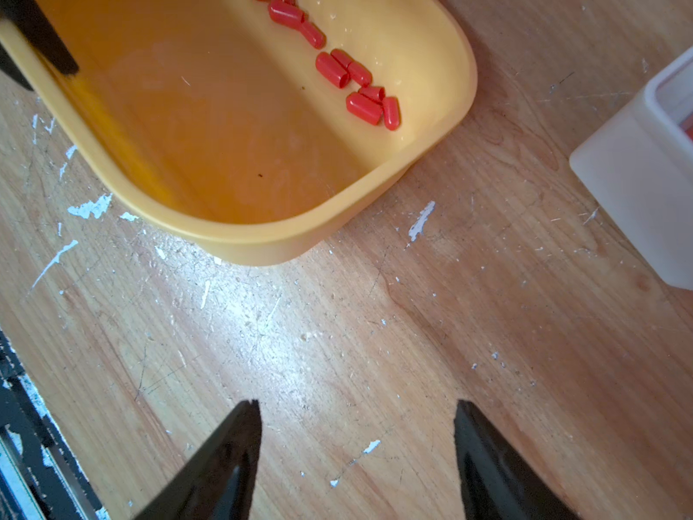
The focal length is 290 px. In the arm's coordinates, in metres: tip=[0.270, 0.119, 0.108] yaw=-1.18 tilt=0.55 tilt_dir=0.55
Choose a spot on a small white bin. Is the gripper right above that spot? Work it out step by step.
Small white bin: pixel (679, 210)
Going straight down, the gripper lands at: (378, 349)
Gap right in the picture ~ 0.137 m
Gap up in the picture ~ 0.072 m
Picture right, in the arm's axes = (cos(yaw), sin(yaw)) = (cos(-1.18), sin(-1.18)) = (0.381, -0.925)
Picture up, in the arm's axes = (-sin(yaw), cos(yaw)) = (0.925, 0.381)
Move = gap right * picture right + gap up * picture up = 0.137 * (0.381, -0.925) + 0.072 * (0.925, 0.381) = (0.119, -0.099) m
Goal = tip + move = (0.270, 0.119) + (0.119, -0.099) = (0.389, 0.020) m
Length of the move = sqrt(0.119**2 + (-0.099)**2) = 0.155 m
Lined up (within 0.02 m)? 0.155 >= 0.02, so no
